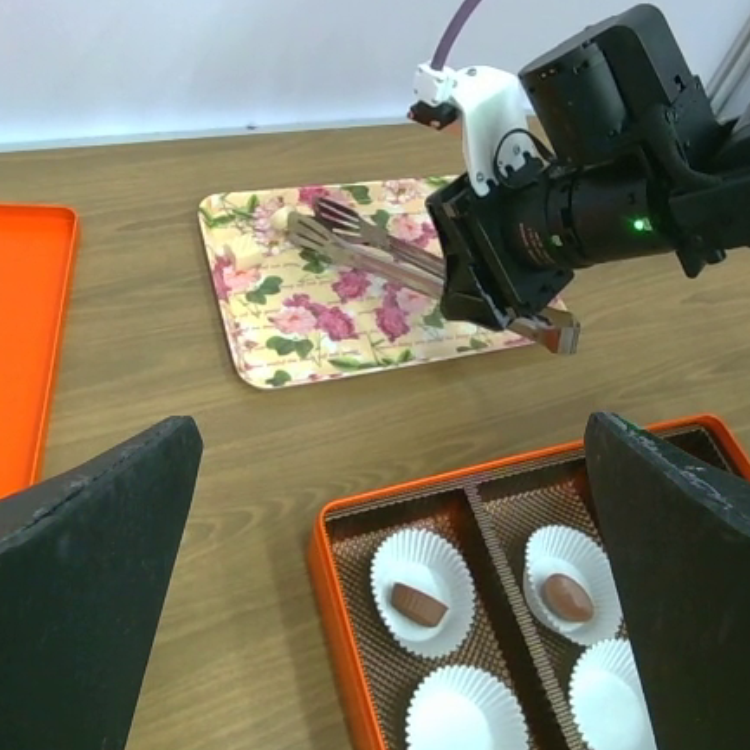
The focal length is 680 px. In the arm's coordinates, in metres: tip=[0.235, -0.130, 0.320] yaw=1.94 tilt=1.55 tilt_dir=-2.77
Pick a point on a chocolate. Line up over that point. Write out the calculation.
Chocolate: pixel (413, 605)
Going straight down, the gripper lands at: (297, 709)
Offset right in the image ≈ 0.066 m
Offset up in the image ≈ 0.058 m
Image right, in the arm's axes = (cos(yaw), sin(yaw)) = (cos(1.94), sin(1.94)) = (-0.361, 0.933)
Image up, in the arm's axes = (-sin(yaw), cos(yaw)) = (-0.933, -0.361)
Move = offset right × image right + offset up × image up = 0.066 × (-0.361, 0.933) + 0.058 × (-0.933, -0.361) = (-0.078, 0.041) m
Goal = tip + move = (0.235, -0.130) + (-0.078, 0.041) = (0.157, -0.089) m
Length of the move = √((-0.078)² + 0.041²) = 0.088 m
Lined up before moving (within 0.02 m)? 0.088 ≥ 0.02, so no
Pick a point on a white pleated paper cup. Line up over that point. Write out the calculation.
White pleated paper cup: pixel (463, 714)
Going straight down, the gripper lands at: (297, 709)
Offset right in the image ≈ 0.095 m
Offset up in the image ≈ -0.004 m
Image right, in the arm's axes = (cos(yaw), sin(yaw)) = (cos(1.94), sin(1.94)) = (-0.361, 0.933)
Image up, in the arm's axes = (-sin(yaw), cos(yaw)) = (-0.933, -0.361)
Move = offset right × image right + offset up × image up = 0.095 × (-0.361, 0.933) + (-0.004) × (-0.933, -0.361) = (-0.031, 0.090) m
Goal = tip + move = (0.235, -0.130) + (-0.031, 0.090) = (0.204, -0.040) m
Length of the move = √((-0.031)² + 0.090²) = 0.095 m
Lined up before moving (within 0.02 m)? 0.095 ≥ 0.02, so no
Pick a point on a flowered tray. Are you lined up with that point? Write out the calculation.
Flowered tray: pixel (305, 319)
Going straight down, the gripper lands at: (297, 709)
Offset right in the image ≈ -0.019 m
Offset up in the image ≈ 0.286 m
Image right, in the arm's axes = (cos(yaw), sin(yaw)) = (cos(1.94), sin(1.94)) = (-0.361, 0.933)
Image up, in the arm's axes = (-sin(yaw), cos(yaw)) = (-0.933, -0.361)
Move = offset right × image right + offset up × image up = -0.019 × (-0.361, 0.933) + 0.286 × (-0.933, -0.361) = (-0.260, -0.121) m
Goal = tip + move = (0.235, -0.130) + (-0.260, -0.121) = (-0.025, -0.251) m
Length of the move = √((-0.260)² + (-0.121)²) = 0.287 m
Lined up (within 0.02 m)? 0.287 ≥ 0.02, so no
